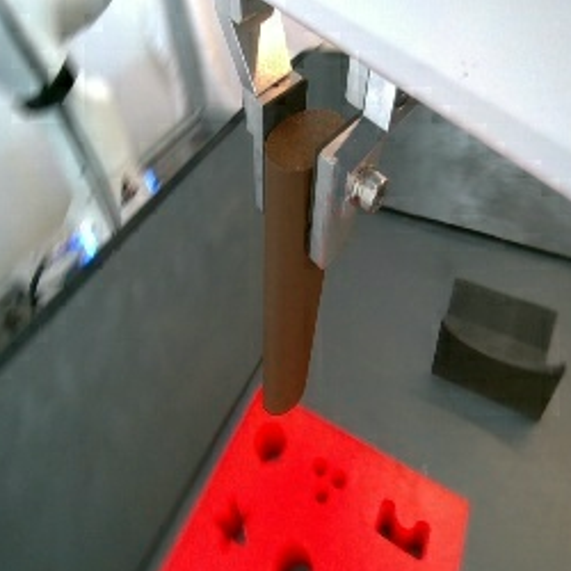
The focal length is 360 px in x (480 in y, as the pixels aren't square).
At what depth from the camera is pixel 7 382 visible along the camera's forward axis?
34.0cm

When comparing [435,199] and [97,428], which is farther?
[435,199]

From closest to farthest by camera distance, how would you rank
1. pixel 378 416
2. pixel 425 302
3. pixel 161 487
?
pixel 161 487 < pixel 378 416 < pixel 425 302

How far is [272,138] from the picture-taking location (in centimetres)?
12.8

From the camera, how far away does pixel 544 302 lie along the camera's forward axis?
0.50 m

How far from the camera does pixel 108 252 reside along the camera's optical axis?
0.42m

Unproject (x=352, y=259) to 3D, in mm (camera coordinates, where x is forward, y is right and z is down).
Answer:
(598, 112, -33)

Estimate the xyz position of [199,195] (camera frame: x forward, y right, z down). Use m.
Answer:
(0.496, -0.119, -0.094)

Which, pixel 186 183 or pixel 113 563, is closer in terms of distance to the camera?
pixel 113 563

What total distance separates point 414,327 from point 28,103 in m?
0.57

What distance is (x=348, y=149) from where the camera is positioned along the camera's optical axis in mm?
109

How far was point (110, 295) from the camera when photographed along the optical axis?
0.41 meters

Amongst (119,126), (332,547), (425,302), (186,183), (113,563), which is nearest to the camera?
(332,547)

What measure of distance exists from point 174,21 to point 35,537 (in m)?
0.93

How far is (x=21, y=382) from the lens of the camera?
34.6cm

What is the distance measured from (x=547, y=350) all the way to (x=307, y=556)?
0.35 meters

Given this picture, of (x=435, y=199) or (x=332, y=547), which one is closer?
(x=332, y=547)

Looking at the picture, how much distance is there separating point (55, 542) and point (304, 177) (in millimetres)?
382

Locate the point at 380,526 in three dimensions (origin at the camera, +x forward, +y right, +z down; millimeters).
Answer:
(343, 91, 174)

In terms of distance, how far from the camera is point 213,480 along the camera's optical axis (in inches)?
14.50

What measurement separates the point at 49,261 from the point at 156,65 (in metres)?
0.51

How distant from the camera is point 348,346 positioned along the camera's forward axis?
50.3 centimetres

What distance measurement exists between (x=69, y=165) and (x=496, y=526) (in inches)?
25.73
